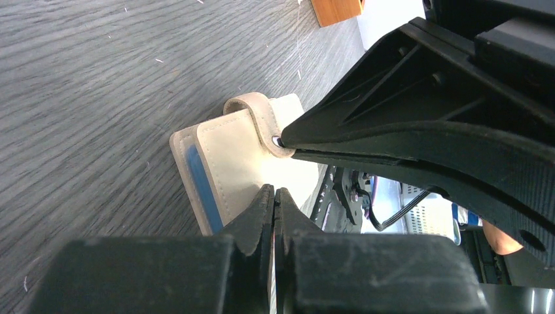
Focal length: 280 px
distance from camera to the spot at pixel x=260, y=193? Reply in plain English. Looking through the camera, the spot at pixel x=260, y=193 is about 127 mm away.
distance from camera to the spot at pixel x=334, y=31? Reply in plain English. Looking through the camera, the spot at pixel x=334, y=31 is about 378 mm away.
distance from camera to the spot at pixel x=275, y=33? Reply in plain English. Looking through the camera, the spot at pixel x=275, y=33 is about 220 mm away.
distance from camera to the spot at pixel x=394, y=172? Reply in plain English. Looking through the camera, the spot at pixel x=394, y=172 is about 121 mm away.
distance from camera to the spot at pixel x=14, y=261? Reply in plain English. Looking through the camera, the spot at pixel x=14, y=261 is about 73 mm away.
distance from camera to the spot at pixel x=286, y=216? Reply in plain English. Looking through the camera, the spot at pixel x=286, y=216 is about 98 mm away.
